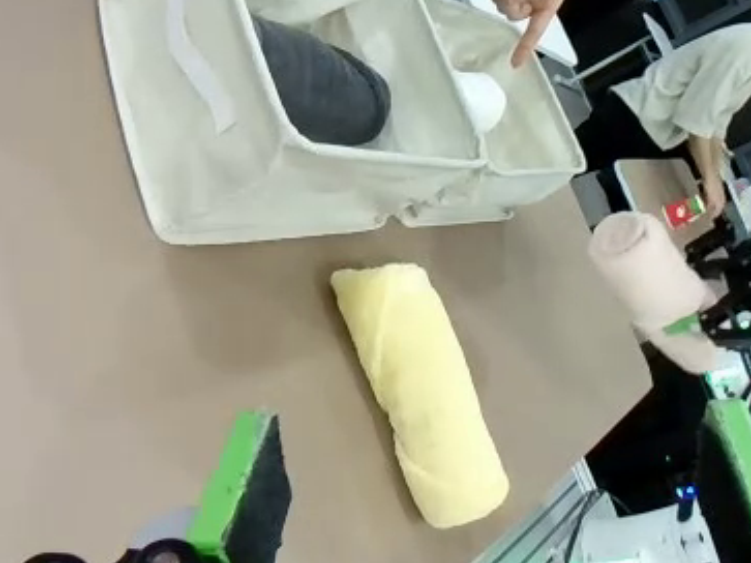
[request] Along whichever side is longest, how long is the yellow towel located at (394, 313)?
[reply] Roughly 21.3 cm.
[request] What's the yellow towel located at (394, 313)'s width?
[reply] About 7.4 cm.
